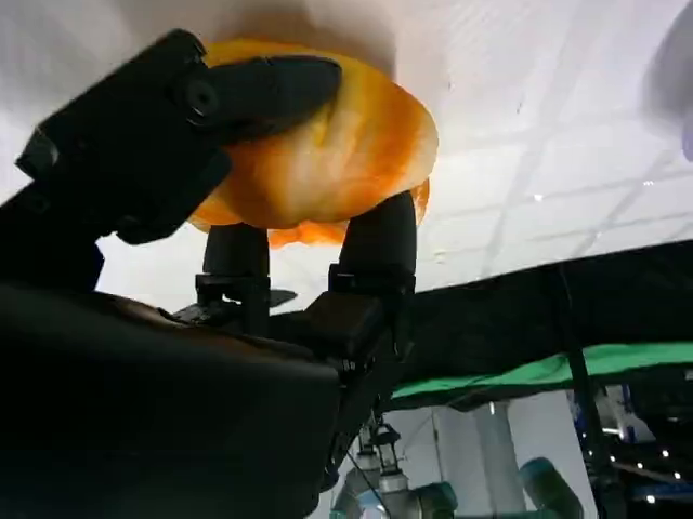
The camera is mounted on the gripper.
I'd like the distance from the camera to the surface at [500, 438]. Maybe 51 in.
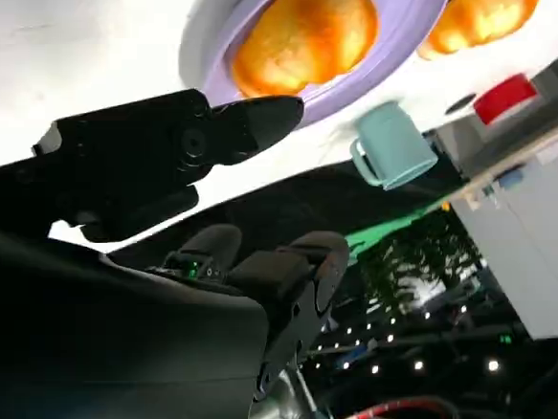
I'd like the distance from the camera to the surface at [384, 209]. Maybe 39 in.
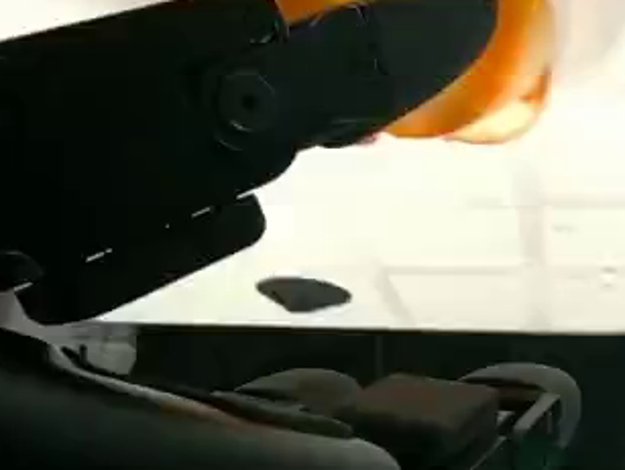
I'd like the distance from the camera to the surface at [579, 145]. Maybe 11 in.
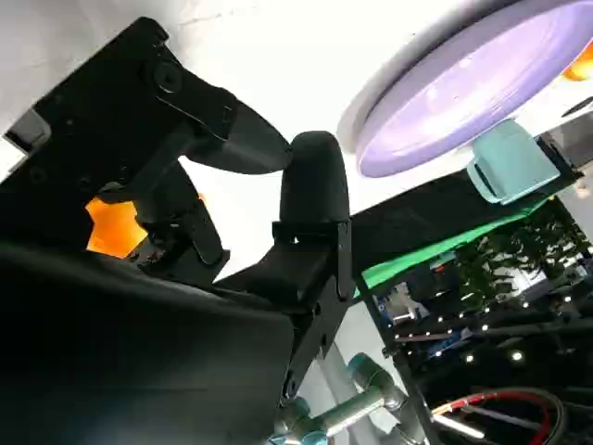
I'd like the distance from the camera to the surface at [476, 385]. Maybe 183 in.
